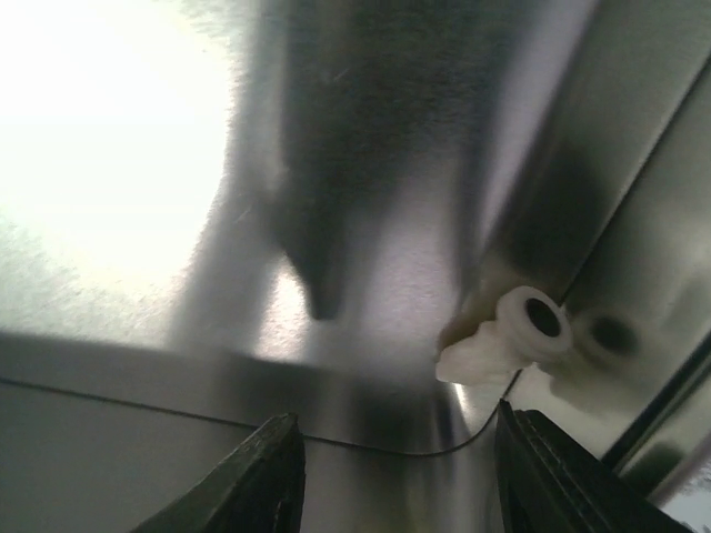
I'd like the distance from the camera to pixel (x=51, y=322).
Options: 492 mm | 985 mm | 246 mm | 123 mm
123 mm
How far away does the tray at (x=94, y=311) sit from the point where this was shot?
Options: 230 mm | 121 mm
121 mm
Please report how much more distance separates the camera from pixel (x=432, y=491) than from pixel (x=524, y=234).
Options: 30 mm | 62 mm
30 mm
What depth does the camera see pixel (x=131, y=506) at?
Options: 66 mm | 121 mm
121 mm
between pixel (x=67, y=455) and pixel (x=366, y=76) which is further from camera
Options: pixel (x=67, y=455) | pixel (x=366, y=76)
pixel (x=67, y=455)
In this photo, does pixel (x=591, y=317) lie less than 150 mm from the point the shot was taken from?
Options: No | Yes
Yes
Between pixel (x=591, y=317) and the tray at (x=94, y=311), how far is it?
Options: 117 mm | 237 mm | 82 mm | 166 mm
117 mm
